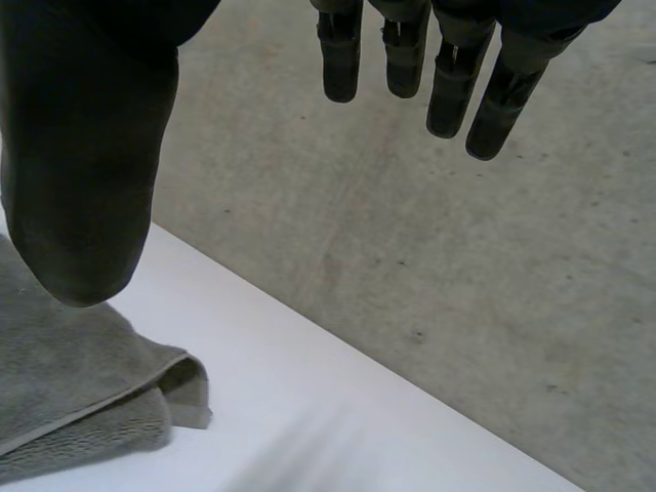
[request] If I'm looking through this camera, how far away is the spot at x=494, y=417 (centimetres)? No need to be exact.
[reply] 62
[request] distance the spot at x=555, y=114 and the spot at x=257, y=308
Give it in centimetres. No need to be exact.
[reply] 54
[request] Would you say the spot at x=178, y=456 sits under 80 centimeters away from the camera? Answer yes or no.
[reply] Yes
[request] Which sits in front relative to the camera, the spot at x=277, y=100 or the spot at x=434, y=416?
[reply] spot at x=434, y=416
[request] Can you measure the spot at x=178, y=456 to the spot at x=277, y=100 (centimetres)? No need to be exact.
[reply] 60
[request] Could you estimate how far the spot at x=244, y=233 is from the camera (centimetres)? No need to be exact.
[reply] 78
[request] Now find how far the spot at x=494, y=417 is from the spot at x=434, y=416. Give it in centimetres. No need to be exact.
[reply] 10
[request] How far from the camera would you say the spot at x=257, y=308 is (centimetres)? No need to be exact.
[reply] 68
